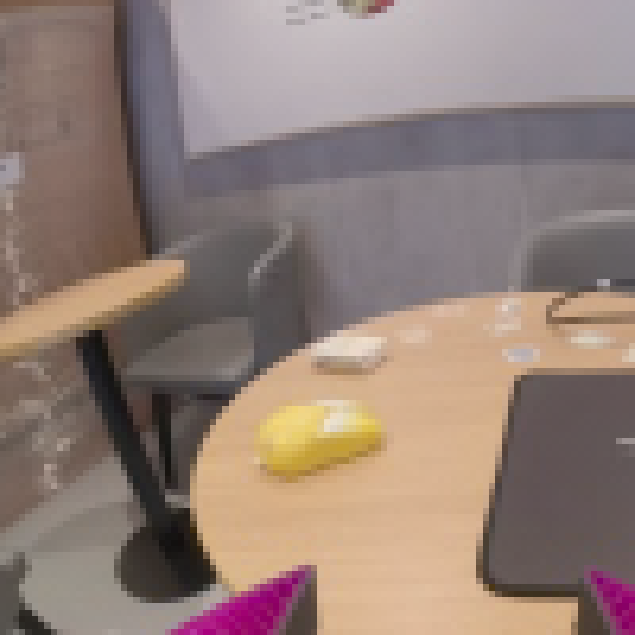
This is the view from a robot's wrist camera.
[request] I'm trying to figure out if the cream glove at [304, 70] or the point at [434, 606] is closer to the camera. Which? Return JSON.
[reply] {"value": null}
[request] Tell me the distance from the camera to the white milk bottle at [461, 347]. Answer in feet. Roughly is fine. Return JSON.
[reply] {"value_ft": null}
[request] Give a pixel on a round wooden table, and its distance along the optical axis in feet. Return JSON.
[reply] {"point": [371, 530], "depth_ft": 1}
